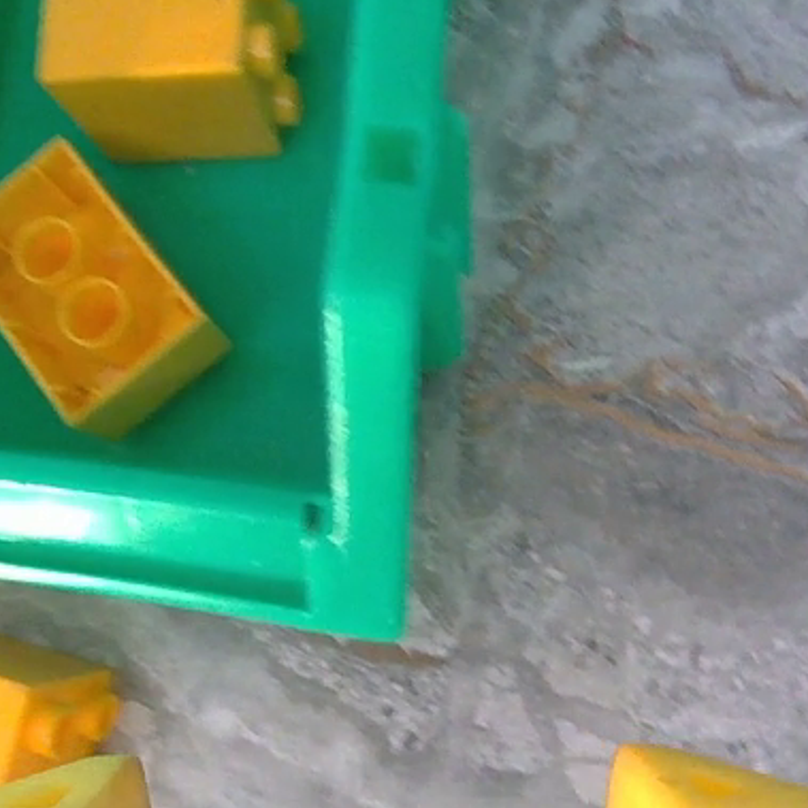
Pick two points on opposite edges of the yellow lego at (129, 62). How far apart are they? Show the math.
Real span ≈ 4.5 cm
Opposite edges: (39, 62), (284, 62)
Span in pixels = 284 − 39 = 245 px
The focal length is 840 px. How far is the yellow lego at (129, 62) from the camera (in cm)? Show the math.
Depth = focal length × real span / span in pixels = 840 × 4.5 / 245 = 15.4 cm
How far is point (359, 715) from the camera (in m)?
0.162
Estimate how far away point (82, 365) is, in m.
0.156
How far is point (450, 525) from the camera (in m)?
0.163
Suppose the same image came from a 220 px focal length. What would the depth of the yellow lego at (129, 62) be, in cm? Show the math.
Depth = focal length × real span / span in pixels = 220 × 4.5 / 245 = 4.0 cm
